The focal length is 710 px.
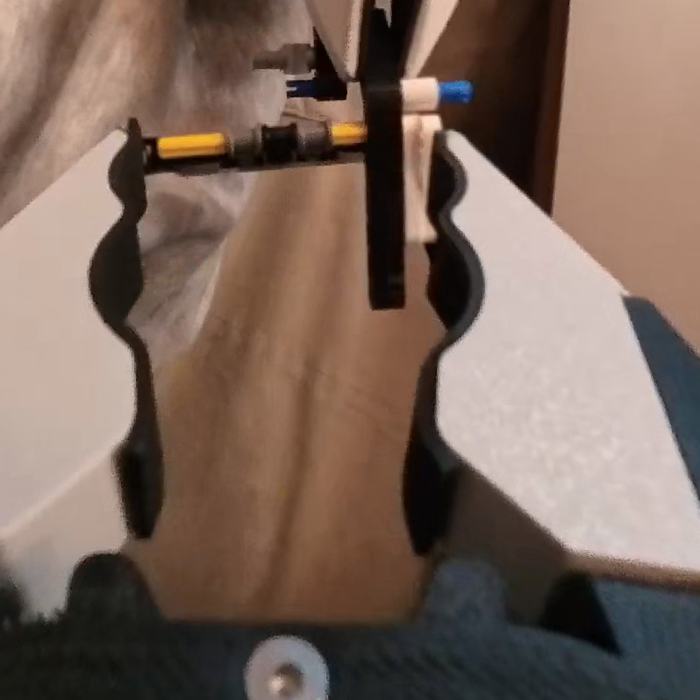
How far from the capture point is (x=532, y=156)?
0.871 feet

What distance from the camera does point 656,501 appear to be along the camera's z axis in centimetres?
7.4

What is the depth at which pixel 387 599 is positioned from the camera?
0.875 feet

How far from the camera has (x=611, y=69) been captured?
8.98 inches

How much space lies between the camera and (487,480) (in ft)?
0.24

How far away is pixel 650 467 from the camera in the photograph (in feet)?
0.25
